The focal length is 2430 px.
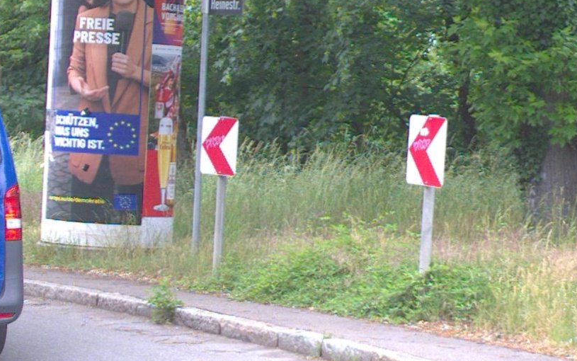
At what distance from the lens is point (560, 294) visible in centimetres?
1627

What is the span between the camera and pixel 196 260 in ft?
74.0

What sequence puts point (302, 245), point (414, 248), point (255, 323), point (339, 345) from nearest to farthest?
point (339, 345)
point (255, 323)
point (414, 248)
point (302, 245)

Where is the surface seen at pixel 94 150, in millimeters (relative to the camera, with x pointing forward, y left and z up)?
(24754, 1967, 304)

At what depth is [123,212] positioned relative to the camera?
24.7 m

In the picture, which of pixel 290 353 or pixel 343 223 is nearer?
pixel 290 353

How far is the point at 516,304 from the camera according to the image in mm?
16719

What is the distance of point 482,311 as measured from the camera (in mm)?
16986

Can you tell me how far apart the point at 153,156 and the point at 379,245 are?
5931 millimetres

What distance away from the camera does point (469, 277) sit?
686 inches

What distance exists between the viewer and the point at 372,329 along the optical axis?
54.7 ft

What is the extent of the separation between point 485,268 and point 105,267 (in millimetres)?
6929

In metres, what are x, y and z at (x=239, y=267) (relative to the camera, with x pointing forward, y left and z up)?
(20.90, 0.42, -0.75)

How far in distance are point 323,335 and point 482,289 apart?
67.8 inches

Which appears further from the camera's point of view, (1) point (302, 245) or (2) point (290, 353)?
(1) point (302, 245)

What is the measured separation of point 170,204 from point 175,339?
7644mm

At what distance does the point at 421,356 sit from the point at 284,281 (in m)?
4.88

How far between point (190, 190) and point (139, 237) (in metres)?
0.83

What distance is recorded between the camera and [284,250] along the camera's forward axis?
68.8 feet

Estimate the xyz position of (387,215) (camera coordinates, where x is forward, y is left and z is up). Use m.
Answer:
(22.02, -0.90, -0.32)

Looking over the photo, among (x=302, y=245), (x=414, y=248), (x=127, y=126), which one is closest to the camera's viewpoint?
(x=414, y=248)

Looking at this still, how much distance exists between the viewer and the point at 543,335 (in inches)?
634
